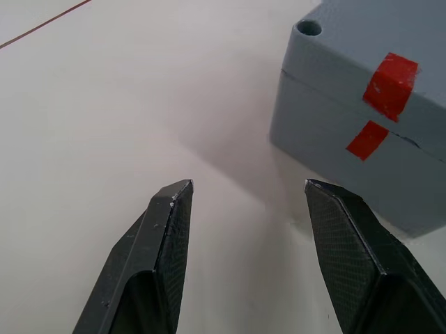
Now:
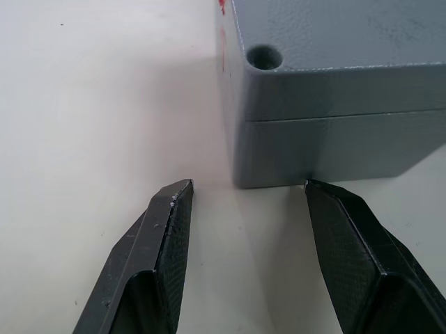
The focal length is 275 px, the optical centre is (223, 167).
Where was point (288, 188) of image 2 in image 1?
hidden
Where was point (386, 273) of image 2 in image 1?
on the gripper
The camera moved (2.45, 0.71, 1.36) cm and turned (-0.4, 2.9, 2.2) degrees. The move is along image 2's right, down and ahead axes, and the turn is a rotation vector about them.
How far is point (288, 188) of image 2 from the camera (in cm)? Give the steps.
Match in image 1: hidden, so can't triangulate
Depth by eye ≈ 9.5 cm
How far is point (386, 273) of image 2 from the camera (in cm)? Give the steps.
Match in image 1: it moves with the camera, so can't triangulate
Depth by eye ≈ 5.6 cm
